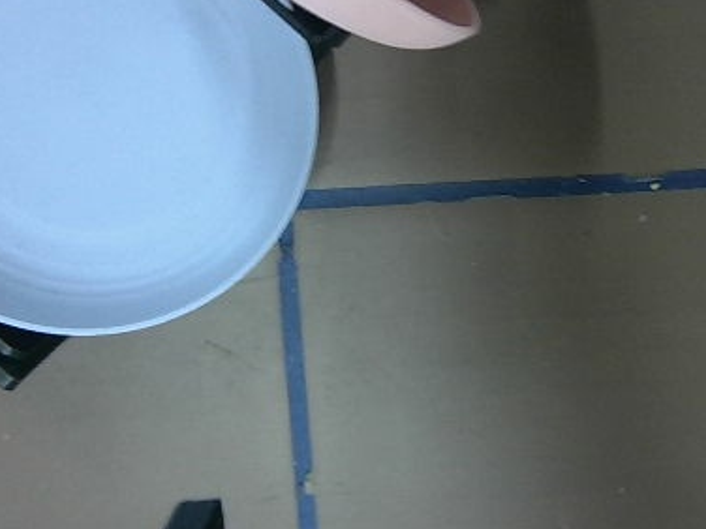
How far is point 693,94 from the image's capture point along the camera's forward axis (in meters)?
0.43

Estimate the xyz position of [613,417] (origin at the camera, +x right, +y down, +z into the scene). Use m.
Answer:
(0.140, 0.082, 0.466)

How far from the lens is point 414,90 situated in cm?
43.1

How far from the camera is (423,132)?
435 millimetres

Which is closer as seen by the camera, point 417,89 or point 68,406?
point 417,89

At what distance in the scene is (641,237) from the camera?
44.4 centimetres

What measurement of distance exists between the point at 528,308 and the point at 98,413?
23.1 centimetres

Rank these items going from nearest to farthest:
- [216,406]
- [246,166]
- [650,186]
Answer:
[246,166], [650,186], [216,406]

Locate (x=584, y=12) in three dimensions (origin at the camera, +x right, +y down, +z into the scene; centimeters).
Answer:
(11.5, -12.5, 41.9)

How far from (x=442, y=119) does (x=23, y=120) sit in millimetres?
199

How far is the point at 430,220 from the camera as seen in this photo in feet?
1.46

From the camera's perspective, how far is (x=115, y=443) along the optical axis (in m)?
0.47

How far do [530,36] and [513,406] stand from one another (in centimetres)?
19.4

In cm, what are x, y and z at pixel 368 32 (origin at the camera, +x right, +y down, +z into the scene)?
(0.5, -7.4, 27.3)

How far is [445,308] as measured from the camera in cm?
45.5

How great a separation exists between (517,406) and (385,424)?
0.07 metres

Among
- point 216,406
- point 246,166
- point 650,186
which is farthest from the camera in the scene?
point 216,406

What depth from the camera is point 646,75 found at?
1.395 ft

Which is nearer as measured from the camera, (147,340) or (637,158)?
(637,158)

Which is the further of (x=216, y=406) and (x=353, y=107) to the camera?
(x=216, y=406)

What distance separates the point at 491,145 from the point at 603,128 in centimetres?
5.8

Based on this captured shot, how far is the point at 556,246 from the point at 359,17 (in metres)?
0.22

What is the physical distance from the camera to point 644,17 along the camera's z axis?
0.42 meters
